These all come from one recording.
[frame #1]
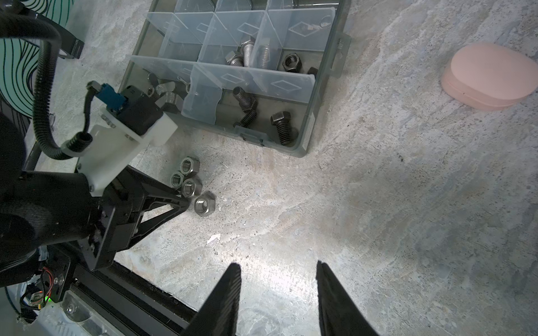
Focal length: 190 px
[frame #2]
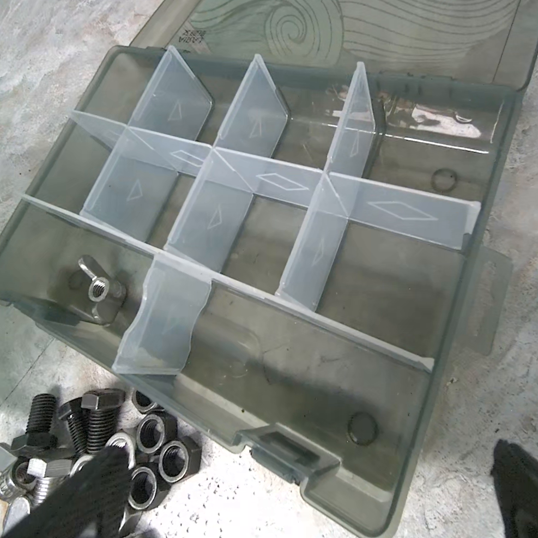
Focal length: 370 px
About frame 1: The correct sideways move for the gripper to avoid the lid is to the left.
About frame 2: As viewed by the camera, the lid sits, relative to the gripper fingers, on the right.
